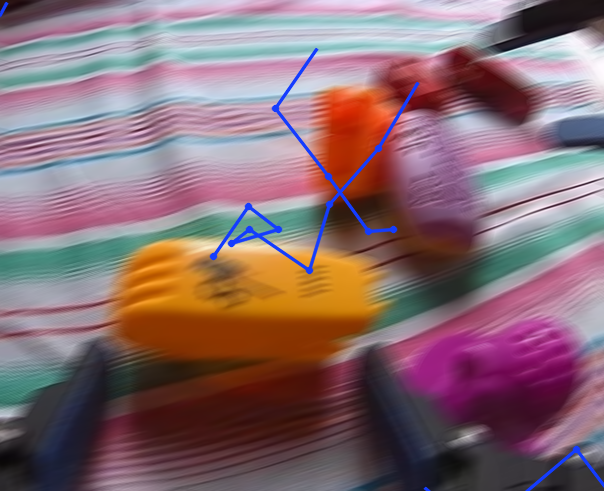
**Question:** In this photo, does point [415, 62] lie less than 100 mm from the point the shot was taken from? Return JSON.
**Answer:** {"answer": false}

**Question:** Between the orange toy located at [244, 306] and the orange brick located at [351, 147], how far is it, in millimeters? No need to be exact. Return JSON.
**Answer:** {"answer_mm": 83}

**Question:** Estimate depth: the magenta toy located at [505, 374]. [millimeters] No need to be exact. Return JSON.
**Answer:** {"answer_mm": 90}

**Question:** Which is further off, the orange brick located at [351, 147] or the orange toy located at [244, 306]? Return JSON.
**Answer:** {"answer": "orange brick"}

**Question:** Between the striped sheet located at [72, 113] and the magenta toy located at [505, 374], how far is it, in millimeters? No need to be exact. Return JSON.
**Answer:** {"answer_mm": 201}

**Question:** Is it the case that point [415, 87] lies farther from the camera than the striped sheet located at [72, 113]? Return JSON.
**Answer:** {"answer": true}

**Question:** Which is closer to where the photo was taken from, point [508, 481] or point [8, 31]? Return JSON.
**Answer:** {"answer": "point [508, 481]"}

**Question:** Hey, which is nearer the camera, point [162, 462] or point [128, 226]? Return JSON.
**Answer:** {"answer": "point [162, 462]"}

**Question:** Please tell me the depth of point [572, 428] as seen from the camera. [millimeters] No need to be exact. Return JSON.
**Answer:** {"answer_mm": 118}

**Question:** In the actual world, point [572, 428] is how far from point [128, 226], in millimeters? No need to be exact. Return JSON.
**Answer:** {"answer_mm": 175}

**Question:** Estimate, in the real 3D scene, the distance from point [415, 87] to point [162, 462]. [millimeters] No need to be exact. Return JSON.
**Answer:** {"answer_mm": 208}

